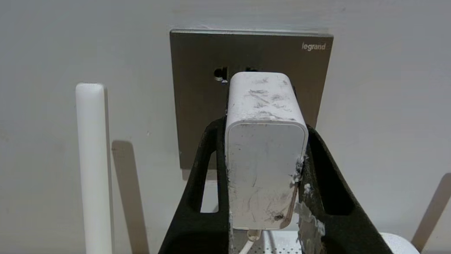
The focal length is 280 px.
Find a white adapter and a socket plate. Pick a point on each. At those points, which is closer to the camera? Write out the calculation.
White adapter: pixel (266, 131), depth: about 9.9 cm
Socket plate: pixel (207, 50), depth: about 14.4 cm
Depths: 9.9 < 14.4
Closer: white adapter
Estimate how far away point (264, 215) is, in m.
0.121
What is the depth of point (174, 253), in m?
0.069
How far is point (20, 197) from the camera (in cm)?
20.0
